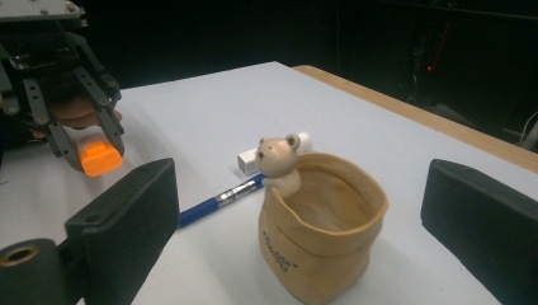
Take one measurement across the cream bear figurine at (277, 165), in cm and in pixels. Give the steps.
Real size ≈ 3.1 cm
Endpoints: (277, 139), (277, 189)
Apparent size = 189 - 139 = 50 px
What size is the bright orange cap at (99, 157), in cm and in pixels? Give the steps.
Real size ≈ 2.6 cm
Endpoints: (92, 142), (106, 171)
Apparent size = sqrt((106 - 92)^2 + (171 - 142)^2) = 32 px
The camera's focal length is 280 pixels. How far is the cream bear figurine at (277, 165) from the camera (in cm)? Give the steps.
Distance = focal length * real size / apparent size = 280 * 3.1 / 50 = 17.4 cm
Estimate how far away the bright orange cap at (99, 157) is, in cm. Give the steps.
Distance = focal length * real size / apparent size = 280 * 2.6 / 32 = 22.8 cm
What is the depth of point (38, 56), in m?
0.237
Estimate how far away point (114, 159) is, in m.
0.221
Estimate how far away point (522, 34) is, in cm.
131.3
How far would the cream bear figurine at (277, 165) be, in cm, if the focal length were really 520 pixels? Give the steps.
Distance = focal length * real size / apparent size = 520 * 3.1 / 50 = 32.2 cm
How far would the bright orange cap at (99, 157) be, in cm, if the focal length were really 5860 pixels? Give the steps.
Distance = focal length * real size / apparent size = 5860 * 2.6 / 32 = 476.1 cm
